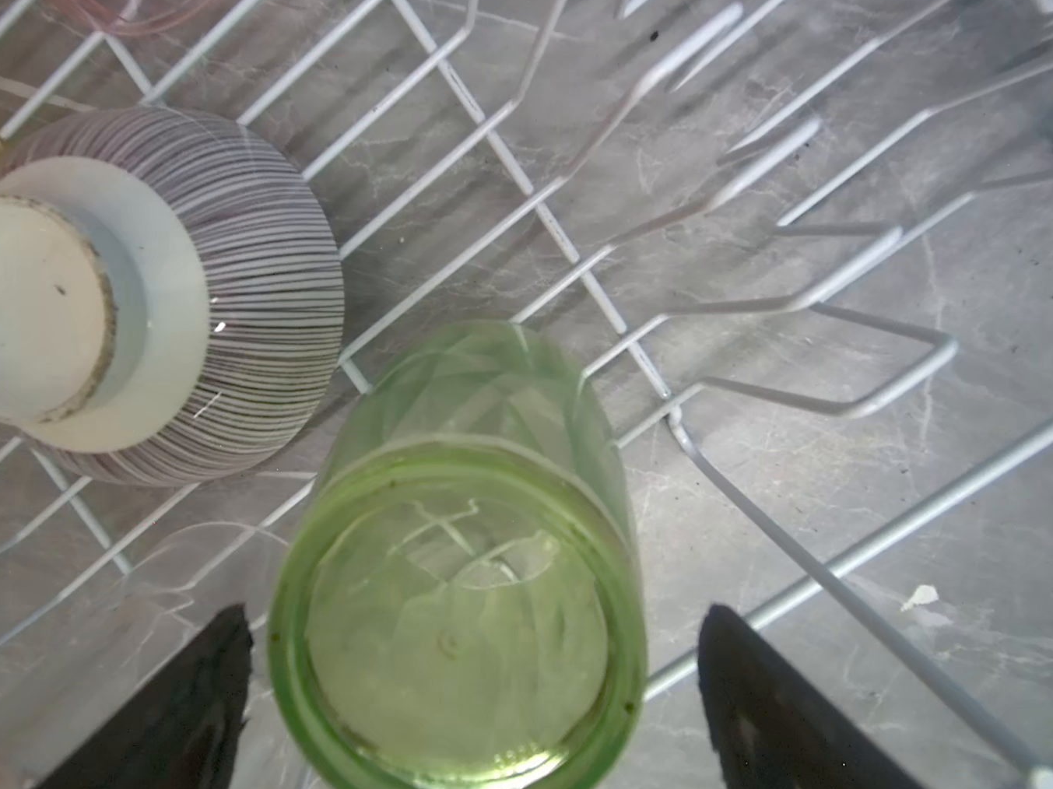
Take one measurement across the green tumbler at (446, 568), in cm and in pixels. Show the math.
Physical span ≈ 5.7 cm
Edges: (282, 570), (637, 566)
Apparent span = √((637 − 282)² + (570 − 566)²) = 355 px
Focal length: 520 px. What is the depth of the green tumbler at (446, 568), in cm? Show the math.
Distance from the camera = focal length × physical span / apparent span = 520 × 5.7 / 355 = 8.3 cm
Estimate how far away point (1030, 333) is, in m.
0.180
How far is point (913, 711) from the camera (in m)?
0.196
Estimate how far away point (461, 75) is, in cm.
18.4
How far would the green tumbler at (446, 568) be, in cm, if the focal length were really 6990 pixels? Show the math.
Distance from the camera = focal length × physical span / apparent span = 6990 × 5.7 / 355 = 112.2 cm
